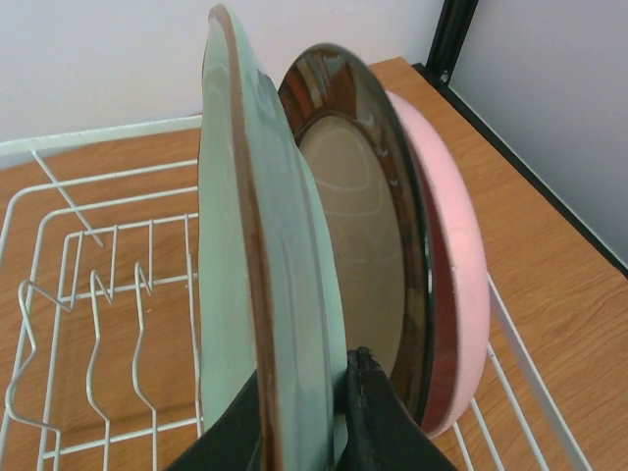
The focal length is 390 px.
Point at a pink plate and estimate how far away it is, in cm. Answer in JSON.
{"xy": [461, 280], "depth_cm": 13.5}
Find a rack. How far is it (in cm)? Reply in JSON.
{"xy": [85, 293], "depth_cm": 32.6}
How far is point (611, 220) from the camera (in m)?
0.406
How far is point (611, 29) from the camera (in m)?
0.349
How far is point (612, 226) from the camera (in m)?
0.408
